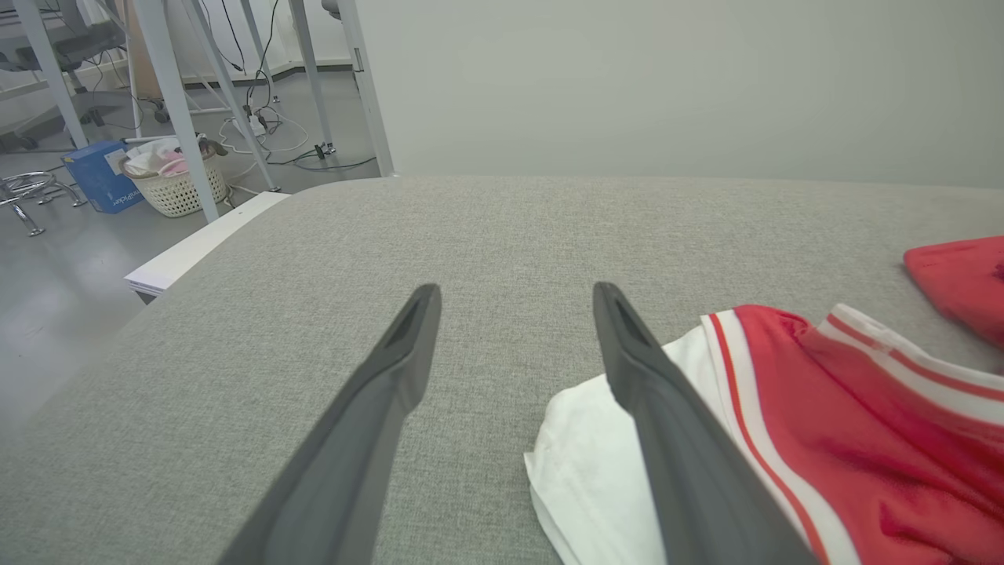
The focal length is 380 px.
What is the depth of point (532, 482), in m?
0.165
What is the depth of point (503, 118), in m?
0.627
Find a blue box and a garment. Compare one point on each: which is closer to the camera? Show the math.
Blue box: pixel (110, 189), depth: about 118.7 cm
Garment: pixel (863, 424), depth: about 14.3 cm
Compare the depths: 14.3 < 118.7
Closer: garment
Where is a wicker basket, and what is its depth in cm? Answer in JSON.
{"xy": [169, 191], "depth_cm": 110.3}
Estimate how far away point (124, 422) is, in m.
0.203
